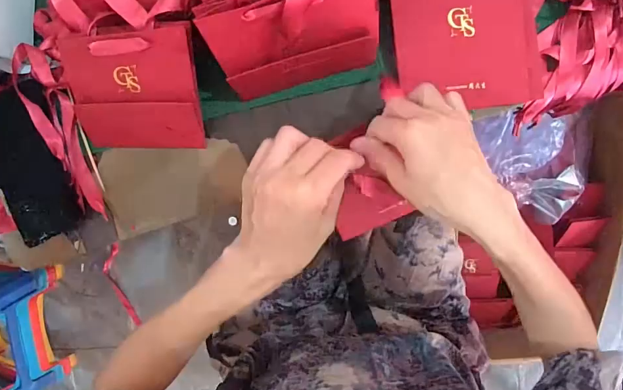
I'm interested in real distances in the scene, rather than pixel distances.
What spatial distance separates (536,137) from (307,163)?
554 millimetres

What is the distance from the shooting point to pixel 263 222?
293 millimetres

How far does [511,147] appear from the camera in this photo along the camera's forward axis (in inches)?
26.87

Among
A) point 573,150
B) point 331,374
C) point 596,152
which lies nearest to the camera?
point 331,374

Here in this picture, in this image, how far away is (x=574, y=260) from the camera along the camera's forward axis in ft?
2.53

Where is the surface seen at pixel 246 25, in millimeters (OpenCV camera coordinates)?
(-52, -132, 296)

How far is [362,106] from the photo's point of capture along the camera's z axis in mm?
435

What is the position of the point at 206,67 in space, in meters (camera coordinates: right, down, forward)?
(-0.106, -0.125, 0.382)

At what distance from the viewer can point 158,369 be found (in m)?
0.32

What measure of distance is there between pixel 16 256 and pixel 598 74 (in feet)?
2.60

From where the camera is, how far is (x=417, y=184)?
292 mm

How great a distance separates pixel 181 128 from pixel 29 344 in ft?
2.75

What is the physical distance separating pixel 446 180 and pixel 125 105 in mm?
313

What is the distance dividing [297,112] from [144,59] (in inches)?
6.49

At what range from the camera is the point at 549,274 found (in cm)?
29.5

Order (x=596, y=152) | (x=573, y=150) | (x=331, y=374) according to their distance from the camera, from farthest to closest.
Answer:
1. (x=596, y=152)
2. (x=573, y=150)
3. (x=331, y=374)

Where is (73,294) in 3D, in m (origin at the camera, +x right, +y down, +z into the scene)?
(-0.668, 0.291, 0.978)

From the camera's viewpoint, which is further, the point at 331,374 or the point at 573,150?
the point at 573,150

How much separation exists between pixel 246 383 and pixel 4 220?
0.39m

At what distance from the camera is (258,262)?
304 millimetres

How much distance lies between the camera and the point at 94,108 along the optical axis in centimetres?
38.2
